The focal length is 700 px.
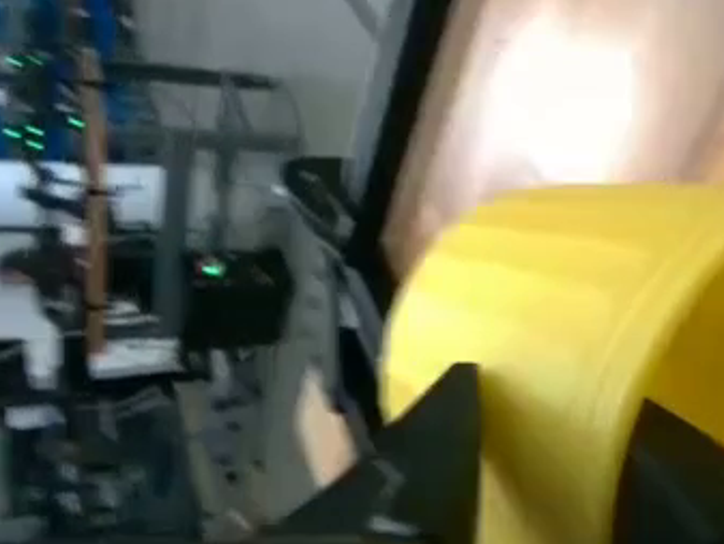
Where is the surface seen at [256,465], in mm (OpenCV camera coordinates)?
(-536, 1015, 3764)

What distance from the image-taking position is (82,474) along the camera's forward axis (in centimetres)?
423.0

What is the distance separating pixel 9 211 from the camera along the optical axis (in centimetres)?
412.1

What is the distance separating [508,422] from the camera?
0.091 m

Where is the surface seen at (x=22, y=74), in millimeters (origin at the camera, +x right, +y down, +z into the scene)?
(-1422, -840, 3187)

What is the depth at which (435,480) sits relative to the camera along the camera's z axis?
0.224 feet

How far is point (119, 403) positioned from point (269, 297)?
1.427m

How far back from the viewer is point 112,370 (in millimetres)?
3919

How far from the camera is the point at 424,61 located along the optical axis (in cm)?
28.4

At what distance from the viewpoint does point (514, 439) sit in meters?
0.089

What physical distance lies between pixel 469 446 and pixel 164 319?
10.926 feet

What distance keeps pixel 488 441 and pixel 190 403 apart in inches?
174.60

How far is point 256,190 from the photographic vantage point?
3290 mm

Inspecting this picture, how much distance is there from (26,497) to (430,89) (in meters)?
4.545

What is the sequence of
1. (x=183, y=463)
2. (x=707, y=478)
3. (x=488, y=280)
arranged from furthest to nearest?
(x=183, y=463) → (x=488, y=280) → (x=707, y=478)

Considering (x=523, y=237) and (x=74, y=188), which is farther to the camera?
(x=74, y=188)

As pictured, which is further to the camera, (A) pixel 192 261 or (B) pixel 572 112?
(A) pixel 192 261
